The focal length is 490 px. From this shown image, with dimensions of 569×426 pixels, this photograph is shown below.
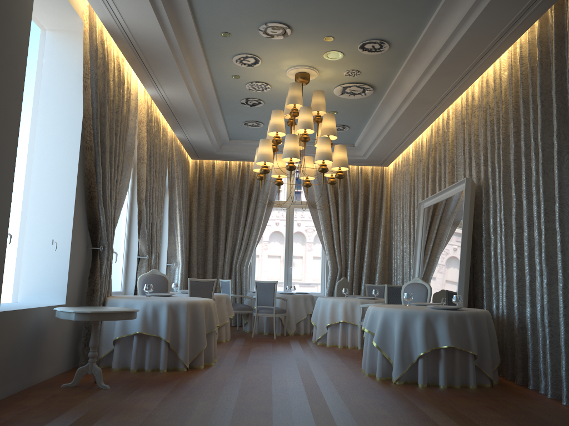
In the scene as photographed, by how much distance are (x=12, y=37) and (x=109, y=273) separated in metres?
3.08

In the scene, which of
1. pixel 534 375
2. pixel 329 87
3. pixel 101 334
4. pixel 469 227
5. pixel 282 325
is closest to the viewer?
pixel 534 375

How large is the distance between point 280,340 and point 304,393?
14.2 feet

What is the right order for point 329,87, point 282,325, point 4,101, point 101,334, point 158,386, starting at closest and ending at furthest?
point 4,101 < point 158,386 < point 101,334 < point 329,87 < point 282,325

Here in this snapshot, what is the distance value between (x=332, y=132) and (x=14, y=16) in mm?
4231

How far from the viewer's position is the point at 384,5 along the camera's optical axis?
572 centimetres

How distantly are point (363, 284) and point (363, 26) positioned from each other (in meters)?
7.10

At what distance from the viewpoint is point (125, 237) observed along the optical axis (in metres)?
8.42

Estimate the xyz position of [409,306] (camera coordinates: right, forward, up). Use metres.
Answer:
(1.59, 6.27, -1.19)

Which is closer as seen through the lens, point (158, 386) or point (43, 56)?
point (158, 386)

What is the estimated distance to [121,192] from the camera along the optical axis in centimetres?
711

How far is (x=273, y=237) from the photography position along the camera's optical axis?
1903 centimetres

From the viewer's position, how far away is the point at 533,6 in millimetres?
5200

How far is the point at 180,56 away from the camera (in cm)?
677

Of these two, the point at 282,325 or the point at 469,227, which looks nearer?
the point at 469,227

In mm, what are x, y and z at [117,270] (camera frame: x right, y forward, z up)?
(-2861, 8442, -995)

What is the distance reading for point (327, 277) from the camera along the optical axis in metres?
12.3

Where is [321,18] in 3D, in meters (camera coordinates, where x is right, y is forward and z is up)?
(0.45, 6.05, 2.39)

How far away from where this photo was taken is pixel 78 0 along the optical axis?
5.63 meters

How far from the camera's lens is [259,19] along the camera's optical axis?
6.12m

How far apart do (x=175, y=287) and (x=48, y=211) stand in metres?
4.00

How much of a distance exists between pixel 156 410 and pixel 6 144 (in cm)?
261
